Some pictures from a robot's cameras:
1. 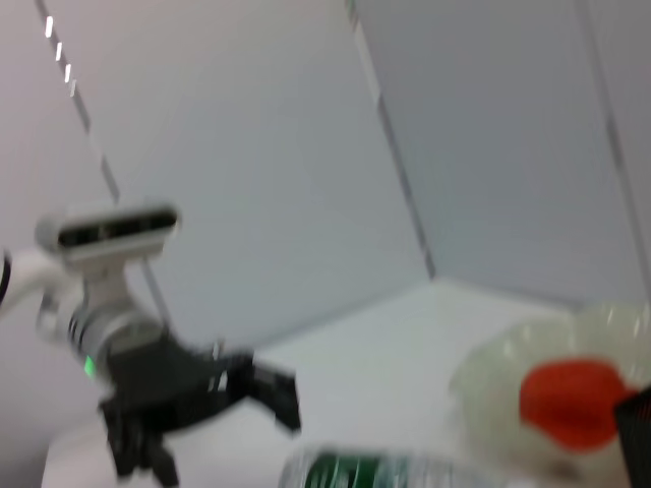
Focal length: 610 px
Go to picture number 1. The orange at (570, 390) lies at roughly 16.7 in from the camera.
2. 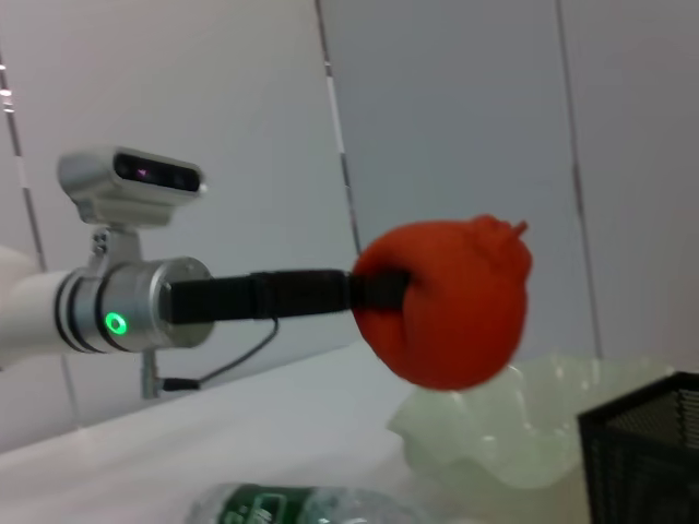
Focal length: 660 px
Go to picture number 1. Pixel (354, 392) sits 25.6 in from the camera.
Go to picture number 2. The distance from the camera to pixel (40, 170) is 30.4 in.
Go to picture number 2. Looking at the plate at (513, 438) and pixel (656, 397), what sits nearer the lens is pixel (656, 397).
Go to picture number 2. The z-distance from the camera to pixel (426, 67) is 28.9 in.
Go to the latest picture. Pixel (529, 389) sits 21.3 in from the camera.
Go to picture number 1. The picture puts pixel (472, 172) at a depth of 30.5 in.
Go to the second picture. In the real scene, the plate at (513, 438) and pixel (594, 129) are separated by 10.4 in, point to point.
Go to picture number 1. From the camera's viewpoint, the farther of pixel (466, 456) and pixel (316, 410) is pixel (316, 410).
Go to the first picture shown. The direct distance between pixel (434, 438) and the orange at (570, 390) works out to 5.4 in.
